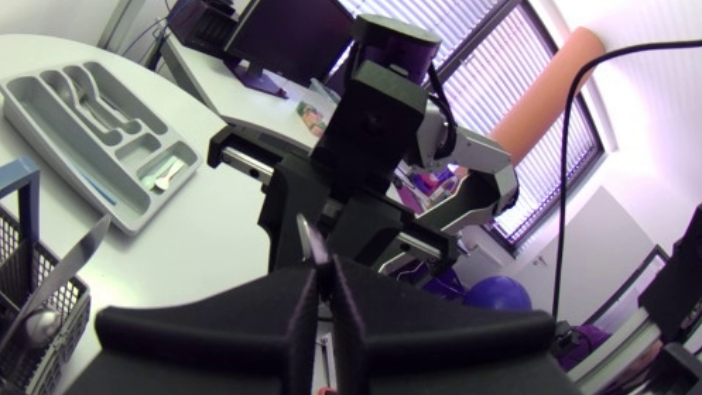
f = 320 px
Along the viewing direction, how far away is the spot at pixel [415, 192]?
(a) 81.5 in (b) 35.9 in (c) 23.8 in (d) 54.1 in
a
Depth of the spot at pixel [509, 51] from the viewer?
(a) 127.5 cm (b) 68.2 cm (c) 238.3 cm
c
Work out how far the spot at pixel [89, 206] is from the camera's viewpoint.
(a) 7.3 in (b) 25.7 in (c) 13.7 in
c
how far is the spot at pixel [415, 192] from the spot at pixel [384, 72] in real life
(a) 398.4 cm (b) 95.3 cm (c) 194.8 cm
c
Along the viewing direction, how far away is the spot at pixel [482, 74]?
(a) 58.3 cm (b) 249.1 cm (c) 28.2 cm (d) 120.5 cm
b
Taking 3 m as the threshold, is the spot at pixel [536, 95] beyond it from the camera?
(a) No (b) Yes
a
